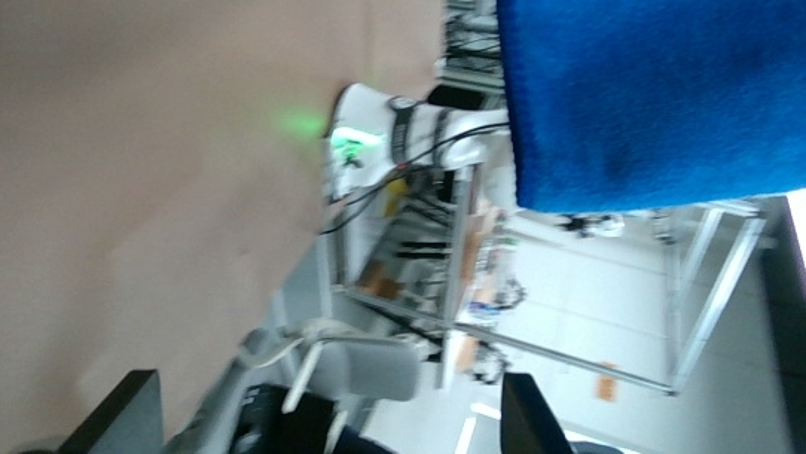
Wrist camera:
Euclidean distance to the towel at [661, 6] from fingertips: 16 cm
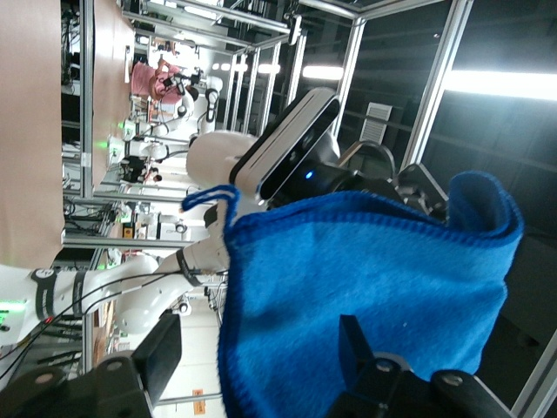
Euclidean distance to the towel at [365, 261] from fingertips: 6 cm
